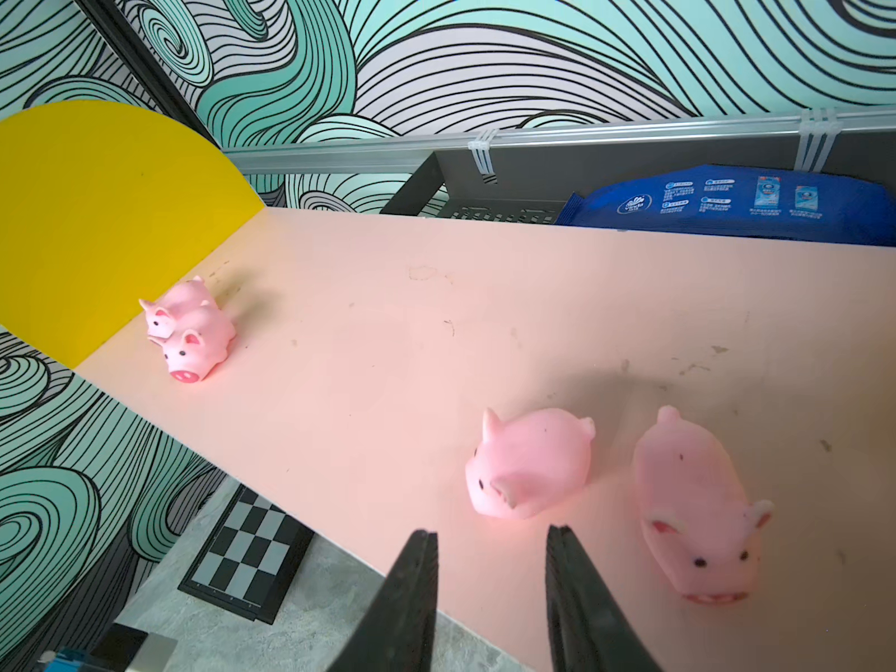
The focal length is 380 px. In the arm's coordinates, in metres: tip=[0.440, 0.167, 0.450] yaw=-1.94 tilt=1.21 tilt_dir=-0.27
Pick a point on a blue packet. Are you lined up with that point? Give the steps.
Blue packet: at (739, 200)
Where the gripper would land if lowered straight down: (517, 581)
Gap right in the picture ≈ 0.161 m
Gap up in the picture ≈ 0.216 m
Picture right, in the arm's axes = (cos(yaw), sin(yaw)) = (cos(-1.94), sin(-1.94)) = (-0.361, -0.933)
Picture up, in the arm's axes = (-sin(yaw), cos(yaw)) = (0.933, -0.361)
Move = gap right · picture right + gap up · picture up = 0.161 · (-0.361, -0.933) + 0.216 · (0.933, -0.361) = (0.143, -0.228) m
Goal = tip + move = (0.440, 0.167) + (0.143, -0.228) = (0.583, -0.061) m
Distance to move = √(0.143² + (-0.228)²) = 0.269 m
Lined up (within 0.02 m)? 0.269 ≥ 0.02, so no
